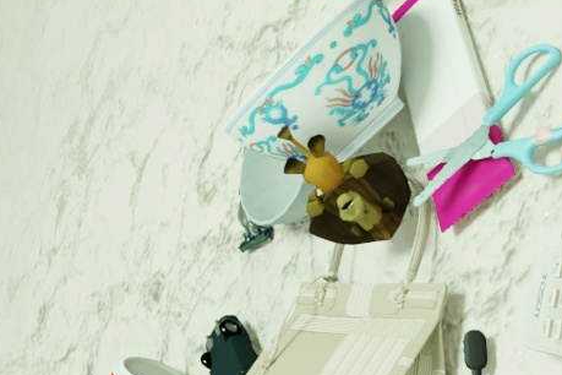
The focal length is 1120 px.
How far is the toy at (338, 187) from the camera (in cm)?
73.4
